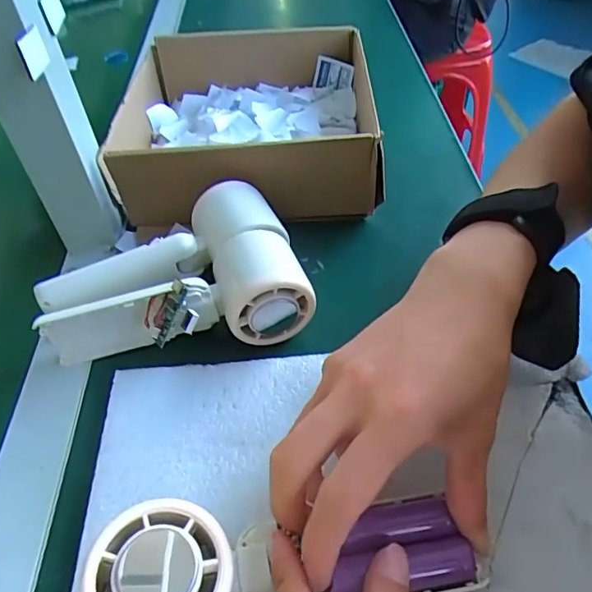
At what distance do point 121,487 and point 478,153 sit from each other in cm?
157.2

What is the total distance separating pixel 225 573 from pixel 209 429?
0.334 ft

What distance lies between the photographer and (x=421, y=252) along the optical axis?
41.3 cm

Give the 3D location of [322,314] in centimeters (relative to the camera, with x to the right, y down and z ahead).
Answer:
(1.9, 1.3, 36.7)

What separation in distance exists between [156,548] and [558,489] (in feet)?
0.633

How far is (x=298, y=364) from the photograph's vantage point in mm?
315

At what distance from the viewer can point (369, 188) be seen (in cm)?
40.0

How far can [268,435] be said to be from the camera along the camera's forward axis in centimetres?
28.9

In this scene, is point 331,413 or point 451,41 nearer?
point 331,413

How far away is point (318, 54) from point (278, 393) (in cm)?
36.4

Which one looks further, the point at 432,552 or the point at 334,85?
the point at 334,85

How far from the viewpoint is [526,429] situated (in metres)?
0.282

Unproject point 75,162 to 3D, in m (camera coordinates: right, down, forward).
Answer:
(-0.151, -0.092, 0.355)

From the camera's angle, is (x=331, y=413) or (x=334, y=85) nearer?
(x=331, y=413)

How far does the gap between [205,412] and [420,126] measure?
333 millimetres

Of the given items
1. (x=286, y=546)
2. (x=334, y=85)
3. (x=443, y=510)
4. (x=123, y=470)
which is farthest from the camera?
(x=334, y=85)

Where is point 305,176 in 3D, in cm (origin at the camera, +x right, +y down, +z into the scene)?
(0.7, -9.0, 38.8)

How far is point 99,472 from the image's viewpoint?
0.914 ft

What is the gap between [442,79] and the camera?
141.7 centimetres

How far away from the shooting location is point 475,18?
1.278 meters

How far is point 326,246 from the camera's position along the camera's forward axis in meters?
0.406

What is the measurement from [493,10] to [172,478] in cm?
145.4

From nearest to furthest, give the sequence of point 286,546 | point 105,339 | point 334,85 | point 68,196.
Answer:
1. point 286,546
2. point 105,339
3. point 68,196
4. point 334,85
